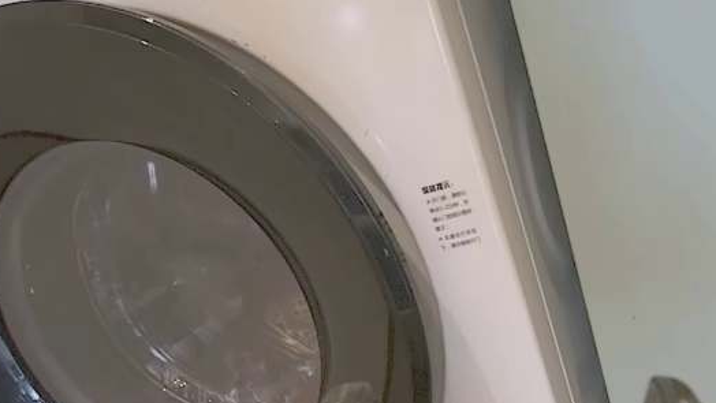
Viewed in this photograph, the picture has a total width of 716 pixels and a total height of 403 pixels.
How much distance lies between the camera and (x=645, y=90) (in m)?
0.402

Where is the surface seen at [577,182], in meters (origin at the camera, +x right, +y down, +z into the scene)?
(0.143, -0.014, 0.428)

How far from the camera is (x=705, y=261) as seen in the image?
0.415 m

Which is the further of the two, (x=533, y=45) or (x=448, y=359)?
(x=448, y=359)

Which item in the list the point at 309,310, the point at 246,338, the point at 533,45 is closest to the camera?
the point at 533,45

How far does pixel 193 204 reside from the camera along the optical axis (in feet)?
1.755

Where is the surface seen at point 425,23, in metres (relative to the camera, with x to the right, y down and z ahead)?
(0.043, -0.109, 0.429)

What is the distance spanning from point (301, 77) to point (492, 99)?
0.415 feet

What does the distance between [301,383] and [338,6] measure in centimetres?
28.9

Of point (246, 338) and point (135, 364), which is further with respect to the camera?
point (135, 364)

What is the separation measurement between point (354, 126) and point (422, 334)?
0.482ft

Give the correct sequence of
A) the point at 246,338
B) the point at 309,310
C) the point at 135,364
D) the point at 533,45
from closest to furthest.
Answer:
the point at 533,45, the point at 309,310, the point at 246,338, the point at 135,364

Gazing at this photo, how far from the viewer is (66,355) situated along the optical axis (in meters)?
0.653

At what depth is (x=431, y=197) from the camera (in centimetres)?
45.8

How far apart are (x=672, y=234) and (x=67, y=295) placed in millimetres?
507

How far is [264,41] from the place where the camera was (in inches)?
18.51

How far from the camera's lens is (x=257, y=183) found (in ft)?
1.533

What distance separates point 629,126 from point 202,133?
0.277m

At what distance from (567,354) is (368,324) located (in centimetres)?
15.0

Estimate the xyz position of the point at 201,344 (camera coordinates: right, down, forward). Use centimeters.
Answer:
(-13.0, 12.3, 59.3)

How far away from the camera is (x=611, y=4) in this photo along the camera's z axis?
39.7 cm

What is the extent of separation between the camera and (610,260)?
17.12 inches
